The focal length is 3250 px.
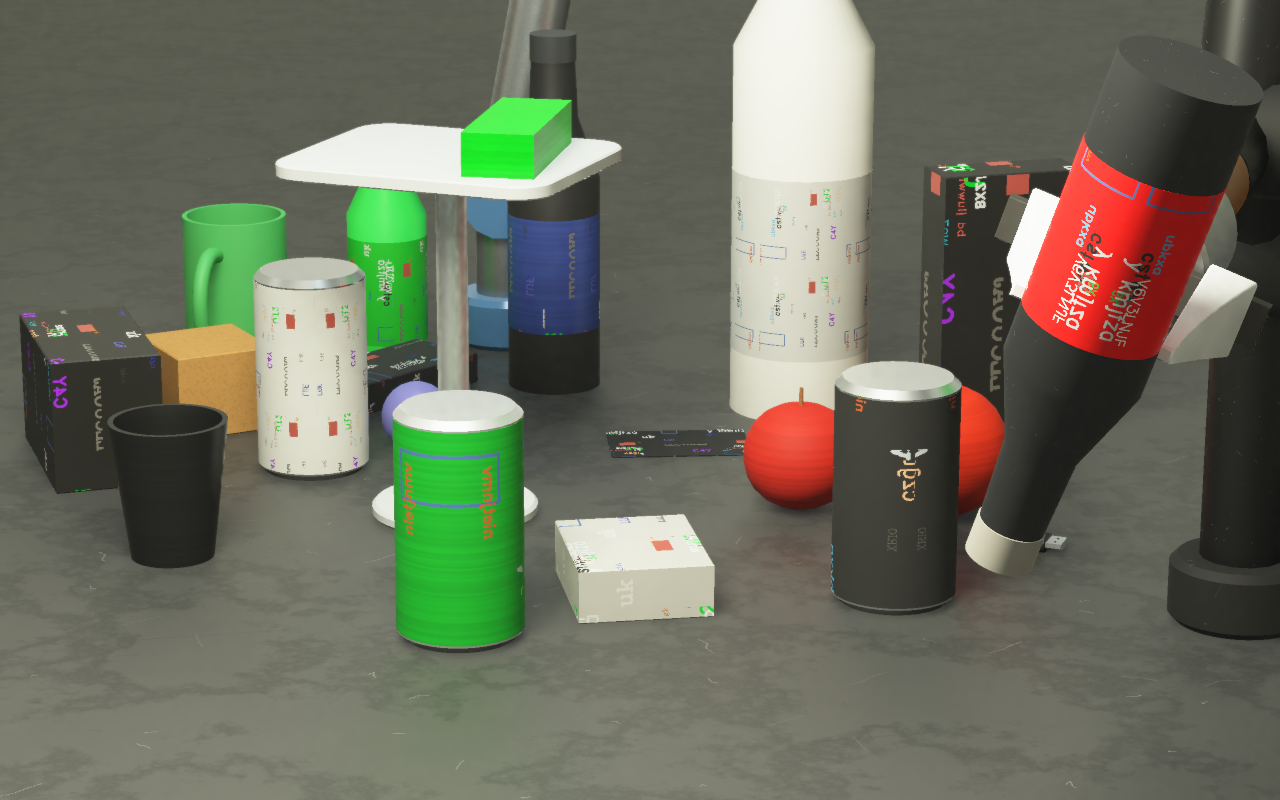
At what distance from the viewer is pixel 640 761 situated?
59.26 inches

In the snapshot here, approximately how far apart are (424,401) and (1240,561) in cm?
42.5

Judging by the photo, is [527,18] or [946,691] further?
[527,18]

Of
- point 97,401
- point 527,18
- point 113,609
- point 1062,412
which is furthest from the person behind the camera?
point 527,18

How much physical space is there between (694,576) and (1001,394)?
1.172 feet

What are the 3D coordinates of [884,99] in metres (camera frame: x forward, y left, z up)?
(3.106, -0.234, 0.287)

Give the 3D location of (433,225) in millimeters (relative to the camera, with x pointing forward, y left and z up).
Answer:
(2579, 164, 139)

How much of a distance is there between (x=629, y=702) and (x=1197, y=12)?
2.210 m

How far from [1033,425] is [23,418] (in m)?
0.907

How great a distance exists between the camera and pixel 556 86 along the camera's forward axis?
2065mm

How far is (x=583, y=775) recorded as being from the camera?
148.9cm

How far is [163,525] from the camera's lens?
1.759m

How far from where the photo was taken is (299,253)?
2485 mm

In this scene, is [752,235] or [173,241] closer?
[752,235]

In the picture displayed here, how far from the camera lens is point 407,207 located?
214.5cm

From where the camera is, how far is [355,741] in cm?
152.8

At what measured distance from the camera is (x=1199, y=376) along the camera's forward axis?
2.153 metres
